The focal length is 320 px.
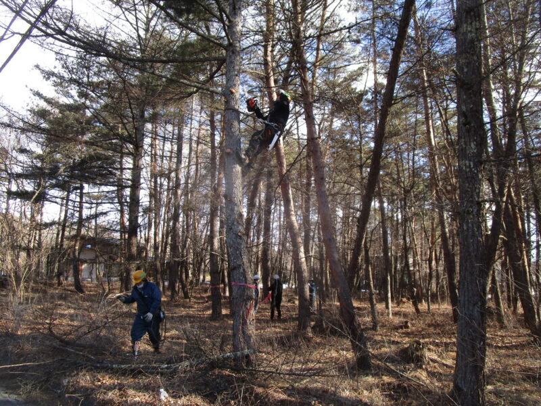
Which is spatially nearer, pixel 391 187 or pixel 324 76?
pixel 324 76

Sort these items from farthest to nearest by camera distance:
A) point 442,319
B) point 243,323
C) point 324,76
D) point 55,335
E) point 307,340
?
1. point 442,319
2. point 324,76
3. point 307,340
4. point 55,335
5. point 243,323

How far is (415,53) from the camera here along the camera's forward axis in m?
7.90

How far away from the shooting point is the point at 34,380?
5156 millimetres

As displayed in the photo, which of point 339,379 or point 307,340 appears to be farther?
point 307,340

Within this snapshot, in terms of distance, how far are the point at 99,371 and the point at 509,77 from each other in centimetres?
997

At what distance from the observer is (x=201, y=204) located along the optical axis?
13289 millimetres

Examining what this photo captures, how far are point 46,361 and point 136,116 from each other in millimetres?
10691

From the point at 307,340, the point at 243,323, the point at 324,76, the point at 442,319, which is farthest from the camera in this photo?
the point at 442,319

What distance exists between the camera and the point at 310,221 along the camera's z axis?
17453mm

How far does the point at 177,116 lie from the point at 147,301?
878cm

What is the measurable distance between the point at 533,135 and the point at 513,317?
5.92m

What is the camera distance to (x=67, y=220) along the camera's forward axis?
1719 cm

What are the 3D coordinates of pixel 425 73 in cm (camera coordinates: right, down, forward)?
(411, -343, 859)

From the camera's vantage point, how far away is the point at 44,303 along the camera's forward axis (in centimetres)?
780

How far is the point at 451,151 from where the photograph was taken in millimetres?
9797

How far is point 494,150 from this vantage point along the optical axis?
7.55 metres

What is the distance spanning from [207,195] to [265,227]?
5.13 m

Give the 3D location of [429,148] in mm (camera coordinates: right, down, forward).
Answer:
(5474, -1871, 11133)

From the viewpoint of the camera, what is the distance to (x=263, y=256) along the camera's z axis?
16219 millimetres

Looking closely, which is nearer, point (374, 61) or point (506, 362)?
point (506, 362)

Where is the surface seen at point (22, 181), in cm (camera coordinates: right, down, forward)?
(-1074, -95, 1404)

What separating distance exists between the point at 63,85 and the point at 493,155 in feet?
47.8
